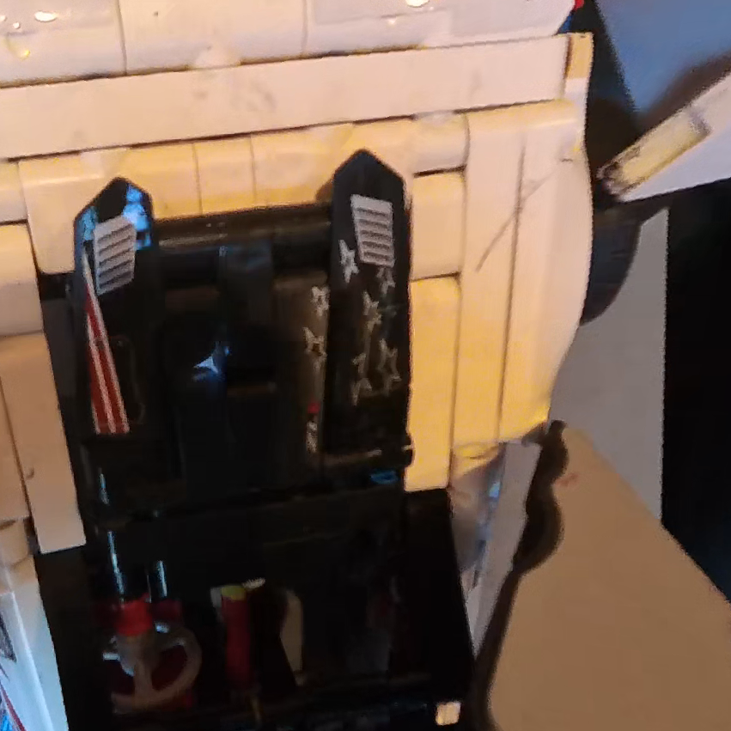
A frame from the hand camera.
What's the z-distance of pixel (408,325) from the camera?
Maybe 4.7 inches.

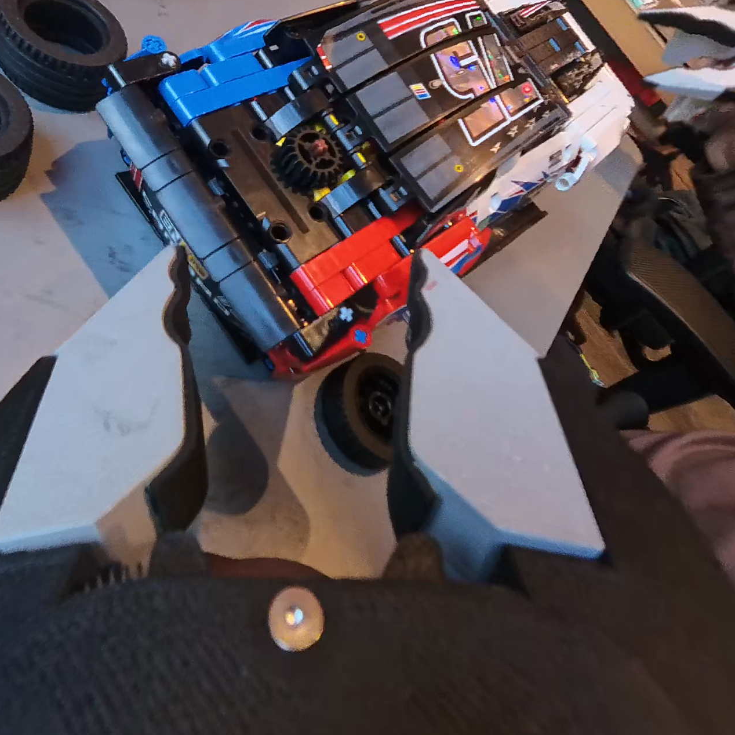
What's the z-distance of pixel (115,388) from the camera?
Maybe 3.1 inches.

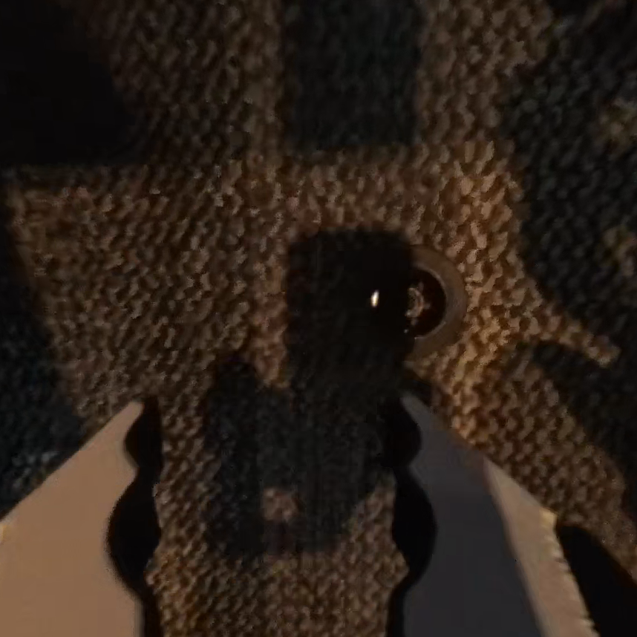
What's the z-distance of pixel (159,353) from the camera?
Maybe 10.3 inches.

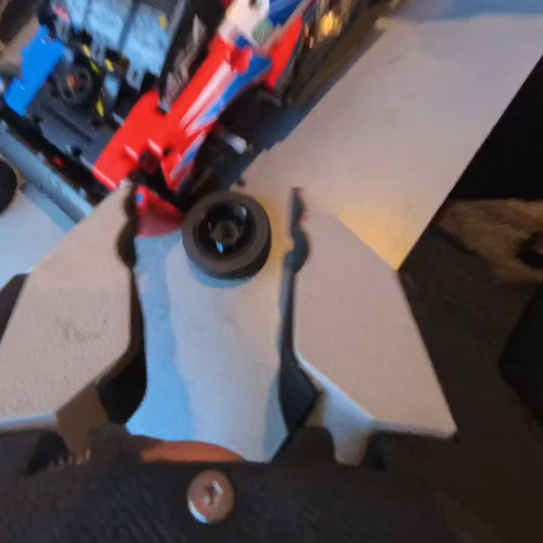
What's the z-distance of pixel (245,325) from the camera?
Maybe 7.3 inches.

